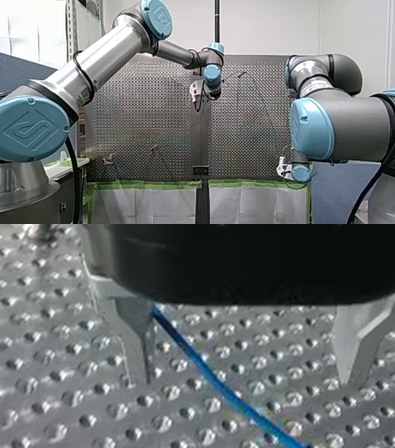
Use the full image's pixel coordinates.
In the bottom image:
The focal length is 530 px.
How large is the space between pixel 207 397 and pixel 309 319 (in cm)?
10.2

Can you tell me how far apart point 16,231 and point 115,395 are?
0.138 meters

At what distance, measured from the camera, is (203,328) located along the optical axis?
11.47 inches

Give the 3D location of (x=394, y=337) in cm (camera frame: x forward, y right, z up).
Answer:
(32.9, 12.1, -0.1)

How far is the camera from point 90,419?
22.7 centimetres

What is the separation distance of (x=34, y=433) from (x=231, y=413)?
0.087 metres

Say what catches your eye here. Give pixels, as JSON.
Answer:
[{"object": "cable", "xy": [242, 402]}]

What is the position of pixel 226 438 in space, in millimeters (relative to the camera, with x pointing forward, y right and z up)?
(236, 13, -45)

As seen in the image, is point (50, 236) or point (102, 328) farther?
point (50, 236)

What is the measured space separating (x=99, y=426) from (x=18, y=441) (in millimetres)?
32

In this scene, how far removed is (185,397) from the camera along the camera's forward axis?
0.816 ft

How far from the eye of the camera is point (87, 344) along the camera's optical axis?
10.24 inches

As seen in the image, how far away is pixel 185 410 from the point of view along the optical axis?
244 mm

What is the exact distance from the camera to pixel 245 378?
10.59 inches

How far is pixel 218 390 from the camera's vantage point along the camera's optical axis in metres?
0.257

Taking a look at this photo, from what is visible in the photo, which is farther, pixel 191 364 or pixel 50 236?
pixel 50 236

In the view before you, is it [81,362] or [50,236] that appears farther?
[50,236]

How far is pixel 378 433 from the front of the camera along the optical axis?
26.1 cm
